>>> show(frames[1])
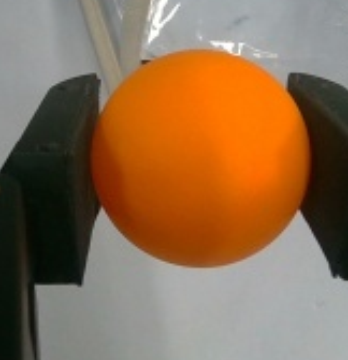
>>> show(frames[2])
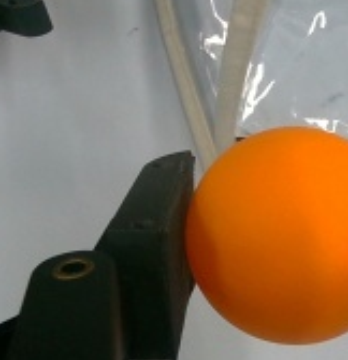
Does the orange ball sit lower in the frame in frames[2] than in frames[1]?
yes
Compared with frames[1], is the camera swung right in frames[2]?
no
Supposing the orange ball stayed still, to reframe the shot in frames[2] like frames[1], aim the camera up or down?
down
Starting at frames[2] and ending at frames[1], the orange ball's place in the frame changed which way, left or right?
left
